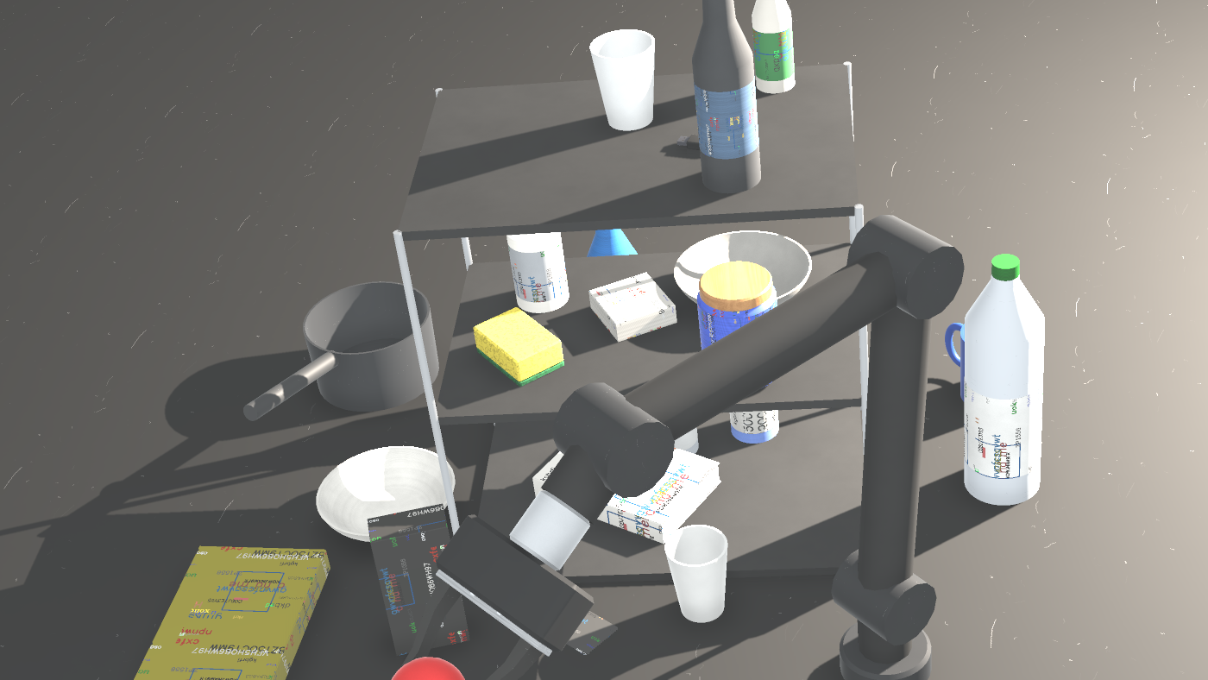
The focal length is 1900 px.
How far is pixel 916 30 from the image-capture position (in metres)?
3.239

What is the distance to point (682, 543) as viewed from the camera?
2.111 meters

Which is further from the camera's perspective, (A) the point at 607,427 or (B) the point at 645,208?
(B) the point at 645,208

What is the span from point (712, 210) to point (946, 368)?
666 mm

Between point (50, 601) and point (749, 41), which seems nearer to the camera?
point (50, 601)

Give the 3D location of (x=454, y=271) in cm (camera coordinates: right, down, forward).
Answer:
(-21.8, -10.0, 276.7)

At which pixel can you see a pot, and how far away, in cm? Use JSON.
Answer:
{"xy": [361, 331], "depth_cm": 262.3}

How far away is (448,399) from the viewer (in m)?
2.085

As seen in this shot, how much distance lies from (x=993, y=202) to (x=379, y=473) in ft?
3.294

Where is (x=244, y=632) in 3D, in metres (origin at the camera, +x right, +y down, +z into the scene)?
(-0.404, 0.328, 2.136)

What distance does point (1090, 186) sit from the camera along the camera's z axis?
2.771 metres

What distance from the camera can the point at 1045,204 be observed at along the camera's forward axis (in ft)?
9.008

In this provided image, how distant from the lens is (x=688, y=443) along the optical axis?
232.4 cm

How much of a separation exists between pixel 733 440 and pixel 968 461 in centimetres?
29.8

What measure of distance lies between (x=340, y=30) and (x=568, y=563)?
5.218 ft

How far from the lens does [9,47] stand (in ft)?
11.753

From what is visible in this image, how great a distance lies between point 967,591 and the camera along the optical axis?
210.8 cm

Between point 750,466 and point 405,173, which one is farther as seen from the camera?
point 405,173
